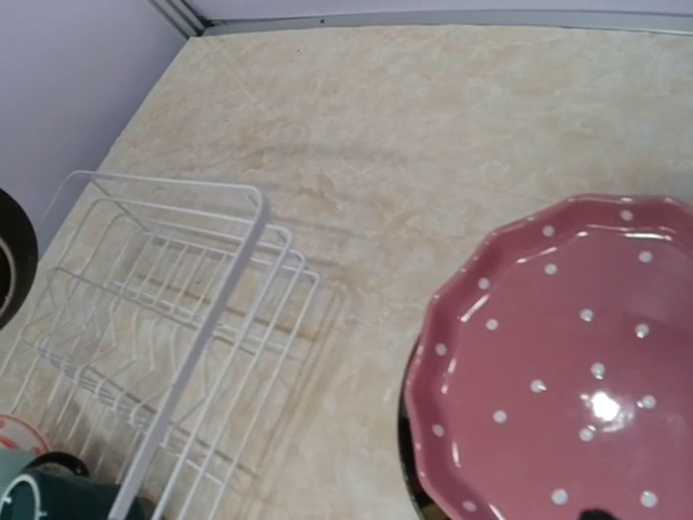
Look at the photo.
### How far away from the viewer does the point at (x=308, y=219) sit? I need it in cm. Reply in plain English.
It's roughly 48.6 centimeters from the lens.

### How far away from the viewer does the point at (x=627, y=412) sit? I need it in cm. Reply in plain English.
It's roughly 23.5 centimeters from the lens.

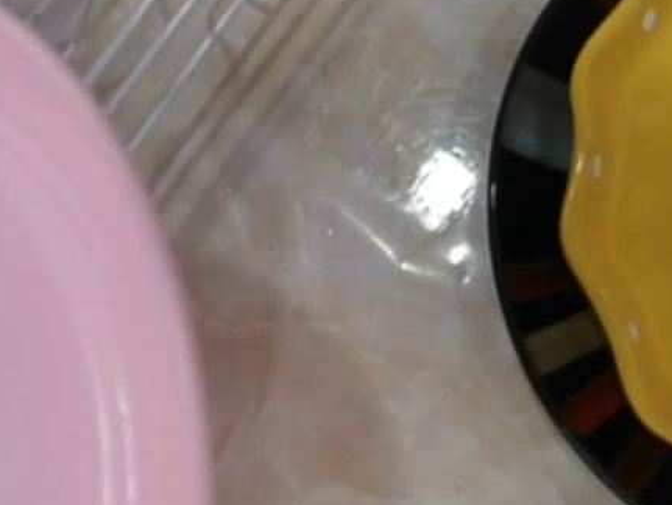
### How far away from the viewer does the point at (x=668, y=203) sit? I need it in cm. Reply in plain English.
It's roughly 21.9 centimeters from the lens.

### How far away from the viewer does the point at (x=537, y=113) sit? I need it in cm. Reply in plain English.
It's roughly 23.1 centimeters from the lens.

